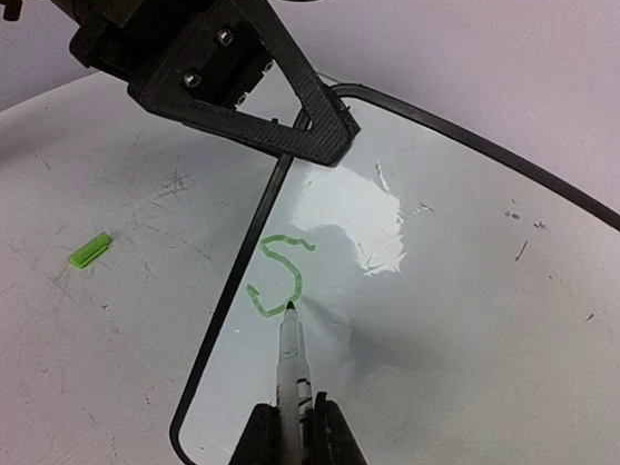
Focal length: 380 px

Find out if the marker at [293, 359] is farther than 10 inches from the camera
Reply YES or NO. NO
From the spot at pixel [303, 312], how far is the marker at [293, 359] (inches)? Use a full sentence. The real-world distance between the spot at pixel [303, 312] and the marker at [293, 359] is approximately 1.9 inches.
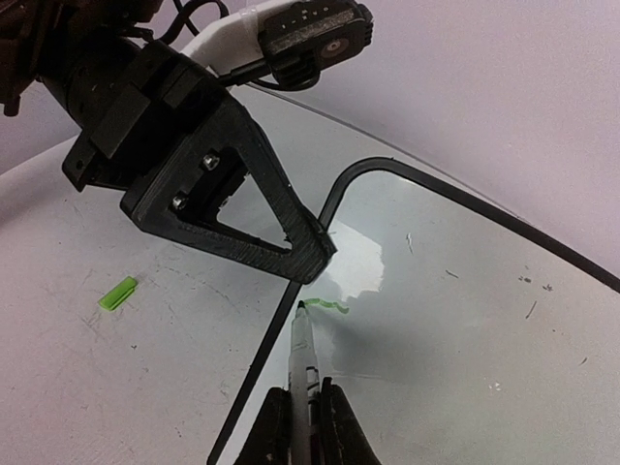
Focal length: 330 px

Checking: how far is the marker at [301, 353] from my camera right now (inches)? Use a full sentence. The marker at [301, 353] has a depth from the camera of 4.1 inches.
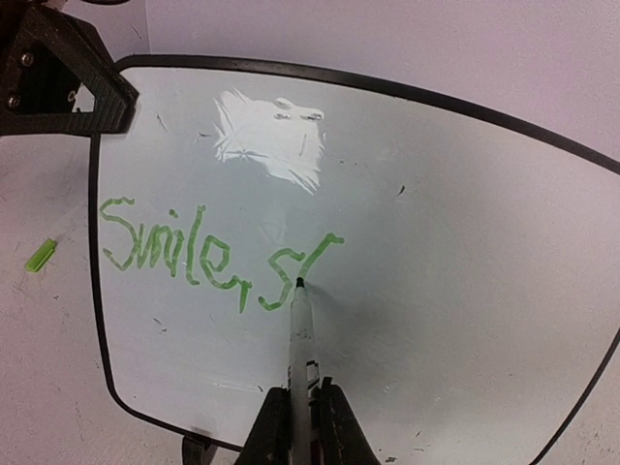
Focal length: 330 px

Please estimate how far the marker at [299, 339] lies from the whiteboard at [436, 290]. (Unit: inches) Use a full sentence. A string stretched from the marker at [299, 339] to the whiteboard at [436, 290] would measure 2.4 inches.
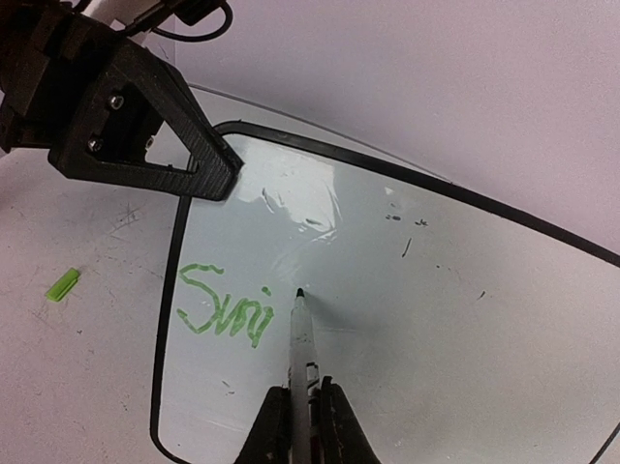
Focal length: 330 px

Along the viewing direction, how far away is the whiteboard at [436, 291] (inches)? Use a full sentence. The camera is separated from the whiteboard at [436, 291] by 5.1 inches.
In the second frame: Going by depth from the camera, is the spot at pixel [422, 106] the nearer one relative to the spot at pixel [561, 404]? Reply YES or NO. NO
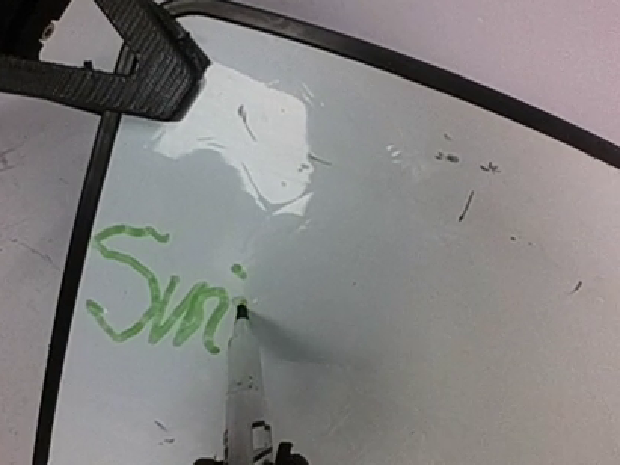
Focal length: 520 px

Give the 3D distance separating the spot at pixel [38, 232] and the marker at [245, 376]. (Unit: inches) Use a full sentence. The distance separating the spot at pixel [38, 232] and the marker at [245, 376] is roughly 9.8 inches.
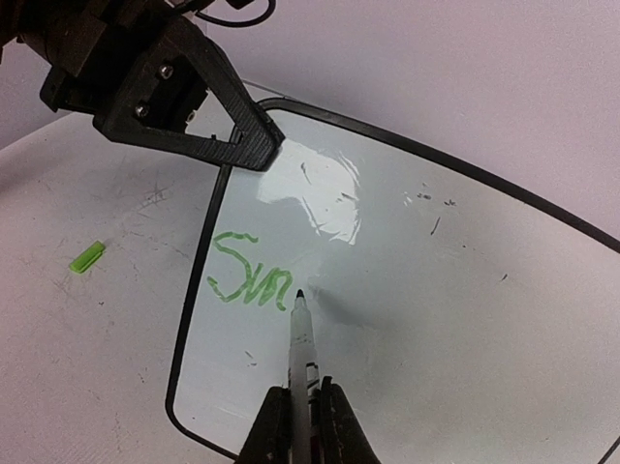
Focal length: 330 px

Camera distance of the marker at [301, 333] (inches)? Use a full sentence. The depth of the marker at [301, 333] is 4.5 inches.
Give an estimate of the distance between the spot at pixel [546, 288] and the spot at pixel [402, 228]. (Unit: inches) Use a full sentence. The direct distance between the spot at pixel [546, 288] and the spot at pixel [402, 228] works out to 3.0 inches.
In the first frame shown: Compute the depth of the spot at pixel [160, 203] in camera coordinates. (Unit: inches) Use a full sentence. By my estimate, the spot at pixel [160, 203] is 13.9 inches from the camera.
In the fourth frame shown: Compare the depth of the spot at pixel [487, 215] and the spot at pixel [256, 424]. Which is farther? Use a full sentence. When the spot at pixel [487, 215] and the spot at pixel [256, 424] are compared by camera distance, the farther is the spot at pixel [487, 215].
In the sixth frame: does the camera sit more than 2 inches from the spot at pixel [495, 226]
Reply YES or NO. YES
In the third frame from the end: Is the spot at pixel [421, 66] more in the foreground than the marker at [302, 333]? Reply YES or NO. NO
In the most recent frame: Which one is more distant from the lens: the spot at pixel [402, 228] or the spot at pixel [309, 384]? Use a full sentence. Seen from the camera, of the spot at pixel [402, 228] and the spot at pixel [309, 384] the further one is the spot at pixel [402, 228].
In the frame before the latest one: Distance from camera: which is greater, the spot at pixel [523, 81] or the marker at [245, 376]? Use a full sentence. Checking the spot at pixel [523, 81] against the marker at [245, 376], the farther from the camera turns out to be the spot at pixel [523, 81].
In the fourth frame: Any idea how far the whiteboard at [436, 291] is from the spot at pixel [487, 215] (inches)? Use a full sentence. The Euclidean distance from the whiteboard at [436, 291] to the spot at pixel [487, 215] measures 1.5 inches.
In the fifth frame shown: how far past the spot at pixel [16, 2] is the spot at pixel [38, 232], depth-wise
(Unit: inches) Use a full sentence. Subtracting the depth of the spot at pixel [16, 2] from that of the spot at pixel [38, 232] gives 7.0 inches.
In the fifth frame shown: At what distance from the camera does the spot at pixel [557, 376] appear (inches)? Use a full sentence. The spot at pixel [557, 376] is at a depth of 5.3 inches.
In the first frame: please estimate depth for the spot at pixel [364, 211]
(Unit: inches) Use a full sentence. In camera coordinates, the spot at pixel [364, 211] has a depth of 5.7 inches.
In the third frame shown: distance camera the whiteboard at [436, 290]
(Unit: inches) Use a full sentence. The range from the camera to the whiteboard at [436, 290] is 5.1 inches.
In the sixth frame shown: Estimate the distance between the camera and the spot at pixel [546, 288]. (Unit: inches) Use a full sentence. The estimated depth of the spot at pixel [546, 288] from the camera is 4.9 inches.
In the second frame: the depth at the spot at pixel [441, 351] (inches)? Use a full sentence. The photo places the spot at pixel [441, 351] at a depth of 4.8 inches.
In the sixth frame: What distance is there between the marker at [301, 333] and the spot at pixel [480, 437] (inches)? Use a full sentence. The real-world distance between the marker at [301, 333] and the spot at pixel [480, 437] is approximately 5.1 inches.
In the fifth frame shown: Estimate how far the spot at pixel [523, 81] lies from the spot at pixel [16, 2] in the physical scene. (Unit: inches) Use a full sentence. The estimated distance from the spot at pixel [523, 81] to the spot at pixel [16, 2] is 21.9 inches.
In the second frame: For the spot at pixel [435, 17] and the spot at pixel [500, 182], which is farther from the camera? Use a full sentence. From the camera's viewpoint, the farther of the spot at pixel [435, 17] and the spot at pixel [500, 182] is the spot at pixel [500, 182].
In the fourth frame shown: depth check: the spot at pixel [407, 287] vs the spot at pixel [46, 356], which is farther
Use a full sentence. Seen from the camera, of the spot at pixel [407, 287] and the spot at pixel [46, 356] the further one is the spot at pixel [46, 356].
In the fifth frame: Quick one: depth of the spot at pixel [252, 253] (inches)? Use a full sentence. Looking through the camera, the spot at pixel [252, 253] is about 5.2 inches away.
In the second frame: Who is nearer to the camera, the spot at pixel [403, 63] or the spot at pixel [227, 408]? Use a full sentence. Checking the spot at pixel [403, 63] against the spot at pixel [227, 408], the one with less depth is the spot at pixel [227, 408].
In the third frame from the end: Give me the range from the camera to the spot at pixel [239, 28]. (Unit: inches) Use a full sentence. The distance between the lens and the spot at pixel [239, 28] is 23.8 inches.
